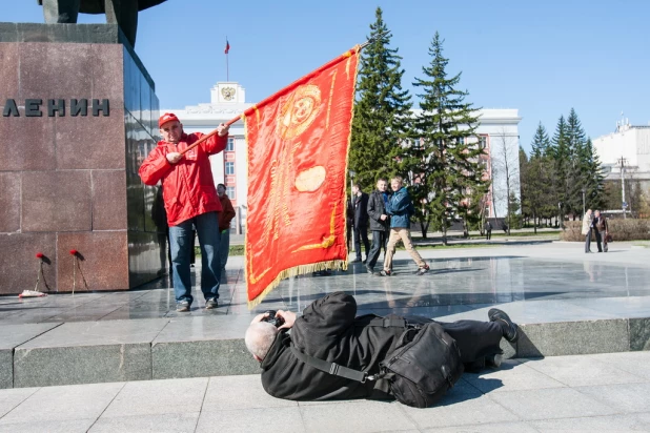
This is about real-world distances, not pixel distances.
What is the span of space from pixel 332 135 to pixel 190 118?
76.3 meters

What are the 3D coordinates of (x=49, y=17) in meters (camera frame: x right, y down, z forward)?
(-4.01, -2.90, 8.71)

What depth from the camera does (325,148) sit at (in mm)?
5137

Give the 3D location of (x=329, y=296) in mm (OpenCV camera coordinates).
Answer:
(31, 531, 3943)

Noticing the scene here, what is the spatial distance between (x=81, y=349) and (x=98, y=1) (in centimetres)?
814

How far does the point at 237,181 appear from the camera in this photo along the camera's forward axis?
7925cm

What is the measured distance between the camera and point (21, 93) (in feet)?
27.3

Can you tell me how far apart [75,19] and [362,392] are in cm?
752

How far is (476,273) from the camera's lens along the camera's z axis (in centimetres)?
1070

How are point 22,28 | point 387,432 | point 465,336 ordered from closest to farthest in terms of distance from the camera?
1. point 387,432
2. point 465,336
3. point 22,28

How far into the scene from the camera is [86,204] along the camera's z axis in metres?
8.34

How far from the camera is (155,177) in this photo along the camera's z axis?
613cm

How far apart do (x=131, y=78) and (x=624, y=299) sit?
24.3 ft

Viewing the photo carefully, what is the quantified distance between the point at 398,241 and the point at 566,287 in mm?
3536

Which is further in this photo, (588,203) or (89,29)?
(588,203)

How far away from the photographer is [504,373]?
4.46 meters

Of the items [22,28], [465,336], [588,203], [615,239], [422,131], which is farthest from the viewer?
[588,203]

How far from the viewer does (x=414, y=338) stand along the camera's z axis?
3.88 m

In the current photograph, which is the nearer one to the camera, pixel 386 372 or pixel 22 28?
pixel 386 372

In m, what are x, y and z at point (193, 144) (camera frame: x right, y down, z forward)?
(-1.29, -0.70, 5.83)

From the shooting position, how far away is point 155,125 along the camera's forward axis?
1146cm

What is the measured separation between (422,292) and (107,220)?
175 inches

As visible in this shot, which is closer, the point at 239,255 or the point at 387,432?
the point at 387,432
